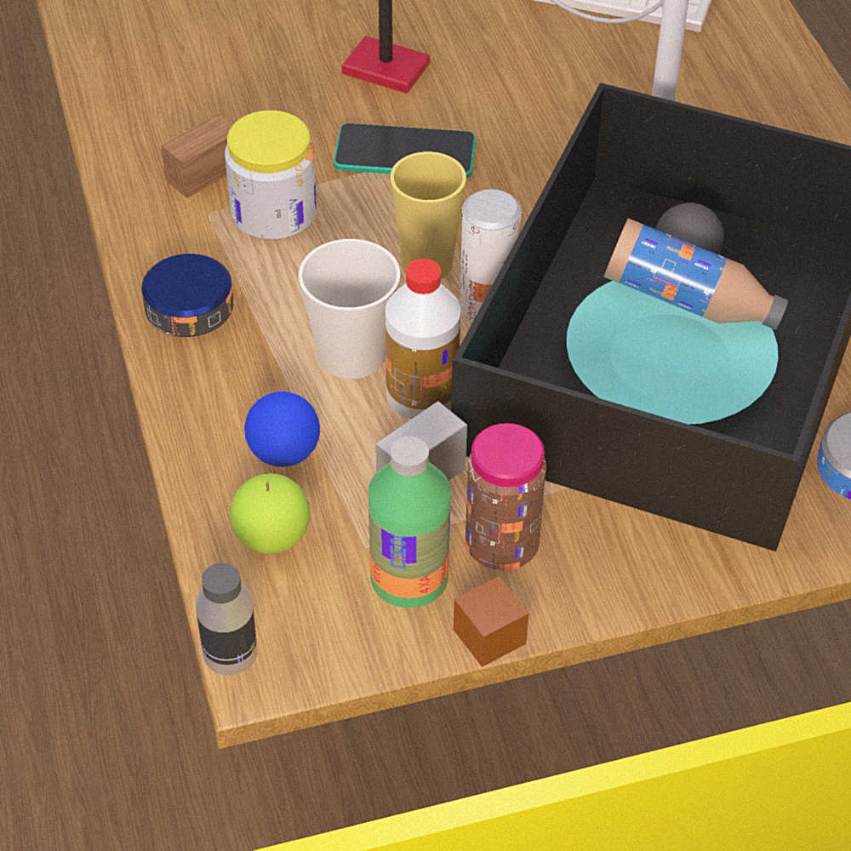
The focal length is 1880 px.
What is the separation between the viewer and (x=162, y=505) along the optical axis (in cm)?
163.9

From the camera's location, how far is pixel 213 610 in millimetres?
1467

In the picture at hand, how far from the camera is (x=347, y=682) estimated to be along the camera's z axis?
152.1 cm

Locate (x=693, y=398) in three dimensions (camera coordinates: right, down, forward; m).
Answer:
(0.244, -0.024, 1.716)

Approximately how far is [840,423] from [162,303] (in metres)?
0.629

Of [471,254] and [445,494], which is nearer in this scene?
[445,494]

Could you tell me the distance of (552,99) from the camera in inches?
78.93

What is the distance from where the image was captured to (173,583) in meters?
2.751

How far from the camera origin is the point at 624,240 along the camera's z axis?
173.0cm

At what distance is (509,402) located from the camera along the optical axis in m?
1.602

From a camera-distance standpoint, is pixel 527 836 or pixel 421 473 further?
pixel 421 473

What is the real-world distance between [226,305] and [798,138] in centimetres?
56.5

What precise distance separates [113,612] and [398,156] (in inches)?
41.21

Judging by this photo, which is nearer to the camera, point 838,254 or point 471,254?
point 471,254

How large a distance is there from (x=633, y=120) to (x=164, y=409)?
1.782 ft

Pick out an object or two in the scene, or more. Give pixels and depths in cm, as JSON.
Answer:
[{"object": "ball", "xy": [282, 429], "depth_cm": 162.0}, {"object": "jar", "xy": [505, 496], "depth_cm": 151.3}]

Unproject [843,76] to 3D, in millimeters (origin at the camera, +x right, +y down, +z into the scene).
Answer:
(787, -657, 3534)

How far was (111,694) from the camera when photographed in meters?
2.624
